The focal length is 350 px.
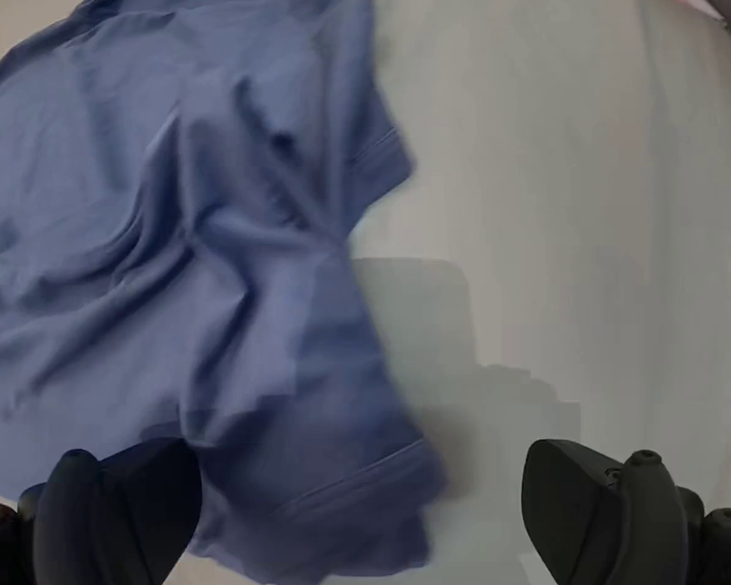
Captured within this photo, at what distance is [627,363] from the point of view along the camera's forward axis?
12.6cm

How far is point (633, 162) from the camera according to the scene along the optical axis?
149mm

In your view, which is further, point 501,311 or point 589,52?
point 589,52

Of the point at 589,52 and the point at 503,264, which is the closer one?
the point at 503,264

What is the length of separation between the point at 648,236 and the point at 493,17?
6.53 inches

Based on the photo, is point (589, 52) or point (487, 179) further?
point (589, 52)

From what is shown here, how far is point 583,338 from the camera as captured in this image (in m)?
0.128

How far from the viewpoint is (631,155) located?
0.493ft

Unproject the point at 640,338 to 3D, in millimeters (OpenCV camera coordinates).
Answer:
(126, 22, 128)

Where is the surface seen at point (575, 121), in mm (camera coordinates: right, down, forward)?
(115, -92, 153)

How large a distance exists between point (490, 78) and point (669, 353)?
0.168 meters

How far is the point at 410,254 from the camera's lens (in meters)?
0.138

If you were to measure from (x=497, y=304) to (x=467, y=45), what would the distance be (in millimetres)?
150

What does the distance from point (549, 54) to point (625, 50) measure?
0.306 ft

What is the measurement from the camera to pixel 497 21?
17.2 cm

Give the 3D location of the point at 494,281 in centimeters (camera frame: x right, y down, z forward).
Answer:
(5.1, -0.4, 13.4)

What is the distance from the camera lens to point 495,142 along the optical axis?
0.148 meters

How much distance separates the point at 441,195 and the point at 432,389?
0.079m

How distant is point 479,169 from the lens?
0.473 ft

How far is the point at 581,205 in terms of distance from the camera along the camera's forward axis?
0.464 ft

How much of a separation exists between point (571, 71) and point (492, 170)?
109mm
